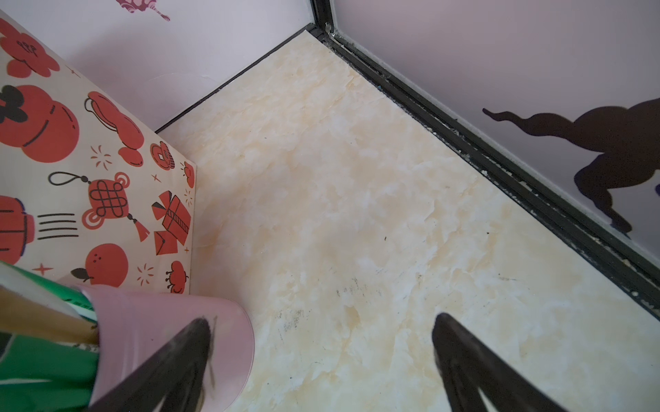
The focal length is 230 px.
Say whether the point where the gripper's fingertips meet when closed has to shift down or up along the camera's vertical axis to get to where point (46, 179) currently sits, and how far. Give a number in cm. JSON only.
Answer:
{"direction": "up", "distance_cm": 6.1}

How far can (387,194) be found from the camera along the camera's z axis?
0.279m

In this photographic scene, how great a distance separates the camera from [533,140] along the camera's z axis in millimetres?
268

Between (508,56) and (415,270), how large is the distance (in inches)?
9.11

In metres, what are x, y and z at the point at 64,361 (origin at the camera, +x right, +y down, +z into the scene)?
(-0.109, 0.067, 0.099)

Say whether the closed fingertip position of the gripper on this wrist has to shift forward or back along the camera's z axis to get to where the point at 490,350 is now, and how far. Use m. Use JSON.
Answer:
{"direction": "back", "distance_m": 0.023}

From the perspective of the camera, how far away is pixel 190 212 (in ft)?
1.070

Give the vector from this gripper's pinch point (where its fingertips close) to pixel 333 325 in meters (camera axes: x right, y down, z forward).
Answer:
(0.015, 0.075, 0.143)

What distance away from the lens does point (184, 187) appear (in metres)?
0.326

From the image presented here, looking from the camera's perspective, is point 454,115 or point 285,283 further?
point 454,115

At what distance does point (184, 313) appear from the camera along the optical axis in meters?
0.184

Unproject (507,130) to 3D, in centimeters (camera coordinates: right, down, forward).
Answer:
(23.5, -7.6, 29.0)

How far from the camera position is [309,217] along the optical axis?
29.3 cm

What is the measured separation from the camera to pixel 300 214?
29.8cm

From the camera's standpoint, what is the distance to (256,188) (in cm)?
33.2

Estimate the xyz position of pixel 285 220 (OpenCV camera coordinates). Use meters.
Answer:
(-0.045, 0.030, 0.300)

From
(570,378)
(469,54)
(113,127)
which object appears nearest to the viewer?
(570,378)

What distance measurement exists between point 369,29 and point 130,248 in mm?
463

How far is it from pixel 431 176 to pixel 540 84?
129mm

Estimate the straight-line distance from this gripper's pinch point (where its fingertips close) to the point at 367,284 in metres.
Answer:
0.163

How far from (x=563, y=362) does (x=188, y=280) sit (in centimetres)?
37.4

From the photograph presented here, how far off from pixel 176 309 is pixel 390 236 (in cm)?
21.0

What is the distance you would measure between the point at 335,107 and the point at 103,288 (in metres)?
0.321

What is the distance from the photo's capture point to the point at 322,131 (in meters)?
0.344

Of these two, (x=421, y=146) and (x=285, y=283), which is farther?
(x=421, y=146)

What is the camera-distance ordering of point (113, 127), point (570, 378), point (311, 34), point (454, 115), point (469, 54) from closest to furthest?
point (570, 378)
point (113, 127)
point (469, 54)
point (454, 115)
point (311, 34)

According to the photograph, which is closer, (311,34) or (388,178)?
(388,178)
